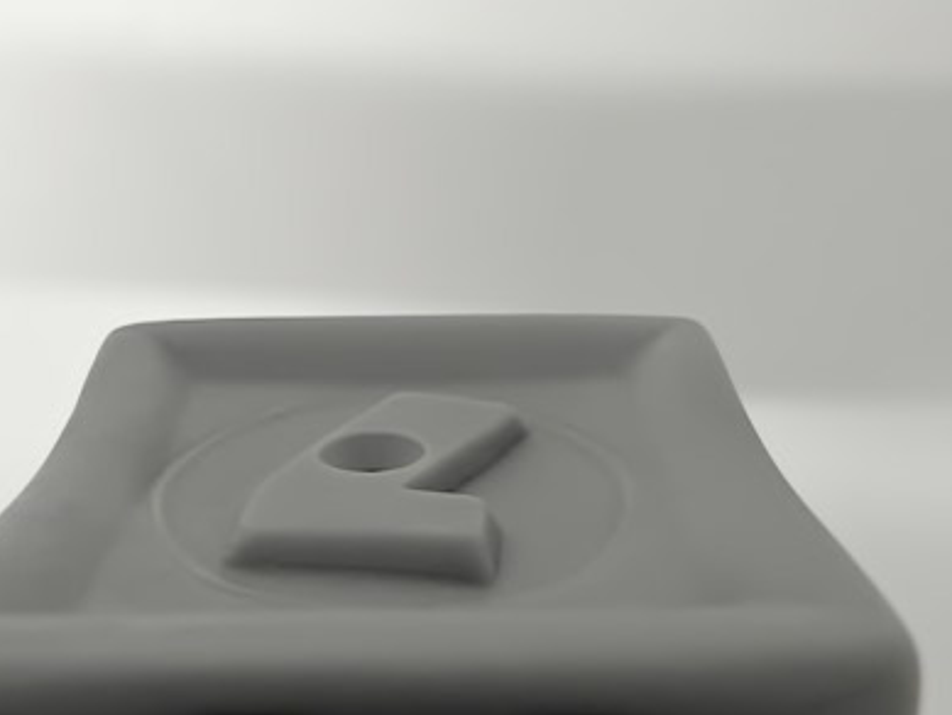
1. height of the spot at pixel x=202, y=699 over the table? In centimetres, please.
15.7 cm
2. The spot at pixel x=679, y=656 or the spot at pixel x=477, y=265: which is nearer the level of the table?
the spot at pixel x=477, y=265
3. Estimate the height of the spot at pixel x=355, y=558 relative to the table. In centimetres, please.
14.6 cm
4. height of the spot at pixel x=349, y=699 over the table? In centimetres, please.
15.7 cm
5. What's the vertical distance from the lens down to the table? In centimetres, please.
21.7 cm
